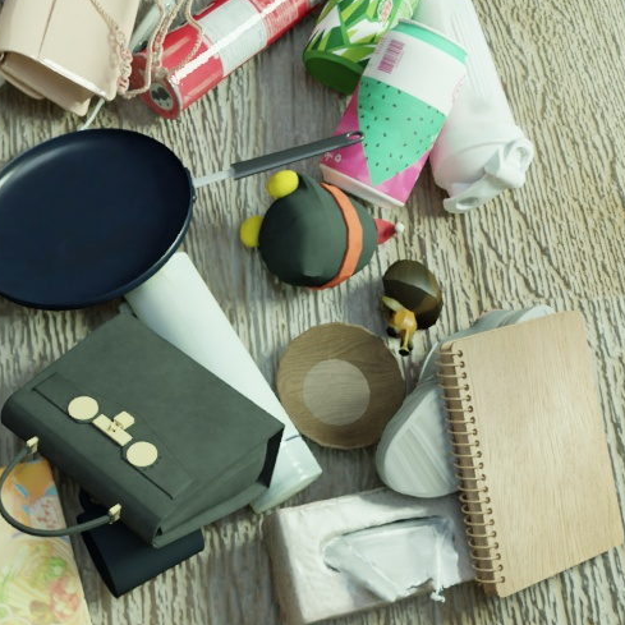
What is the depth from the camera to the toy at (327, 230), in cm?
106.7
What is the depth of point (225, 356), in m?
0.965
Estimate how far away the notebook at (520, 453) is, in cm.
99.6
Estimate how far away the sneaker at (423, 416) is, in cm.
102.9
